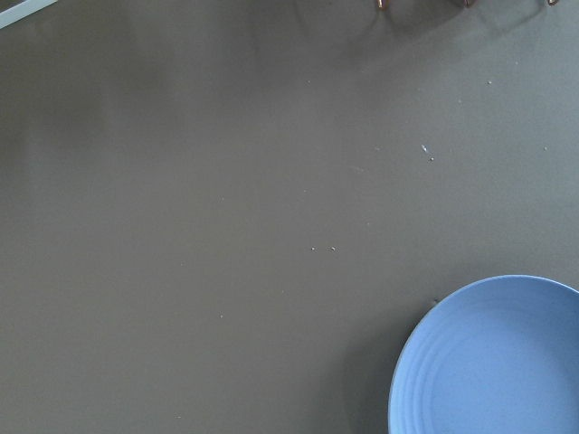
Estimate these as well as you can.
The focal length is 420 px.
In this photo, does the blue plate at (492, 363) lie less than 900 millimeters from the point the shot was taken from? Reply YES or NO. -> YES
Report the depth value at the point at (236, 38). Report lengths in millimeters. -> 387
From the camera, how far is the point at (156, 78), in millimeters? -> 375
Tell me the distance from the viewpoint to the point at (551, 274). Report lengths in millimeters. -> 382
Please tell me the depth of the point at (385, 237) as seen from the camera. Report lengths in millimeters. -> 372
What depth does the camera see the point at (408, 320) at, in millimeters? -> 364
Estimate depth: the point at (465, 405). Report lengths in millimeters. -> 355
